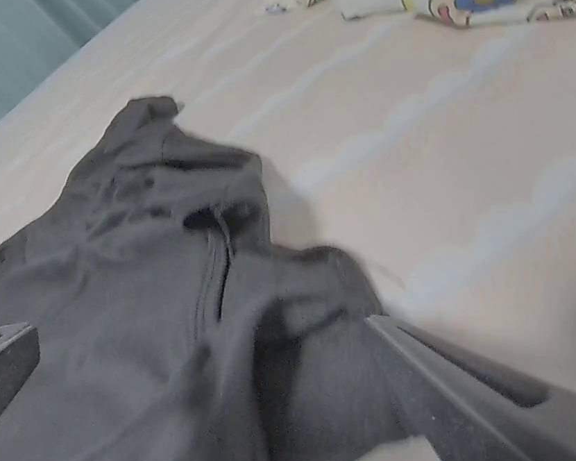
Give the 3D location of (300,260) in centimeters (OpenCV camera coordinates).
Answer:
(0.6, 1.3, 15.9)

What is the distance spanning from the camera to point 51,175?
1.237 feet

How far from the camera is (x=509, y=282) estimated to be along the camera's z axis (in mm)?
122

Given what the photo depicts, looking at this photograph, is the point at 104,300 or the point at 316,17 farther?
the point at 316,17

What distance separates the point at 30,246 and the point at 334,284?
11.59 inches

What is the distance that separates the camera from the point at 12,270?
0.926 feet

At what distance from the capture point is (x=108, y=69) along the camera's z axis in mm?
538

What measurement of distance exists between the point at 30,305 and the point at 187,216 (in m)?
0.190

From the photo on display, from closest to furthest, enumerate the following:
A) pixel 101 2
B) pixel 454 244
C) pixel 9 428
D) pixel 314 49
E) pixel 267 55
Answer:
1. pixel 454 244
2. pixel 9 428
3. pixel 314 49
4. pixel 267 55
5. pixel 101 2

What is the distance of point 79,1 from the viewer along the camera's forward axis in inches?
43.90

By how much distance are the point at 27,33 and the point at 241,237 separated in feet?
5.530

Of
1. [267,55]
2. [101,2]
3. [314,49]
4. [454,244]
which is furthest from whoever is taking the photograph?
[101,2]

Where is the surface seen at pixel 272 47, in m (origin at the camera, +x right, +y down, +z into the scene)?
(-0.008, -0.152, 0.280)

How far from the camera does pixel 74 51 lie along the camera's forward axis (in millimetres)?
1263

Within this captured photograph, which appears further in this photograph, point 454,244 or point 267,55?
point 267,55

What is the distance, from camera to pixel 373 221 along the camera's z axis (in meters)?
0.159

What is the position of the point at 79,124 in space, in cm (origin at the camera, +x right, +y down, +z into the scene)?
(-29.1, -14.2, 43.3)

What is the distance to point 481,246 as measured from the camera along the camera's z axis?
0.132m

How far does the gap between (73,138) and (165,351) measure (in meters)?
0.379

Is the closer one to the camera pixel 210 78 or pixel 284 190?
pixel 284 190

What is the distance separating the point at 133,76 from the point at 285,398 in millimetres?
453

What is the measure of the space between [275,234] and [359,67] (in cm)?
11.9

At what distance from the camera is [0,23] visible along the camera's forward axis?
1.054 metres
